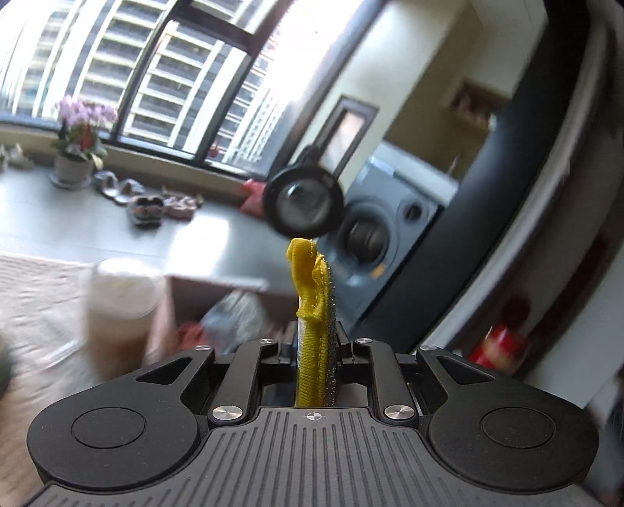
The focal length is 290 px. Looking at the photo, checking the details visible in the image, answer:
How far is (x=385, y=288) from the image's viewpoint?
1.514 m

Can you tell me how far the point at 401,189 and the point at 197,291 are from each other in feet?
4.613

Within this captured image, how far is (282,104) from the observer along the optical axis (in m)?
2.123

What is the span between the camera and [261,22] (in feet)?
4.958

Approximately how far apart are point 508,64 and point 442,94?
1.856 ft

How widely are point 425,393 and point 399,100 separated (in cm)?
192.8

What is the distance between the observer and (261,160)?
236.0 centimetres

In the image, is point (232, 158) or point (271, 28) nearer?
point (271, 28)

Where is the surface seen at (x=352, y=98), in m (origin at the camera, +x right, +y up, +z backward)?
(0.293, 1.163, -1.897)

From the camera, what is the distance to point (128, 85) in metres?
1.352

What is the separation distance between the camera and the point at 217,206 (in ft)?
6.560

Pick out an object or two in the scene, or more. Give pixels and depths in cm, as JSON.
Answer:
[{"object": "tan container", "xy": [117, 312], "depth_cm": 17.5}]

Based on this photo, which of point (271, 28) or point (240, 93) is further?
point (240, 93)

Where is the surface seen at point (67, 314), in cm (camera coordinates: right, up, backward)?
(-26.4, -6.2, -22.7)

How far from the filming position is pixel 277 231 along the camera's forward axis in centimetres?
174.2

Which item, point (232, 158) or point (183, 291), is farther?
point (232, 158)

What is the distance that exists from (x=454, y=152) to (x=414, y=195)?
2.555ft

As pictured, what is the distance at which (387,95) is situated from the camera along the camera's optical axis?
168.1 centimetres
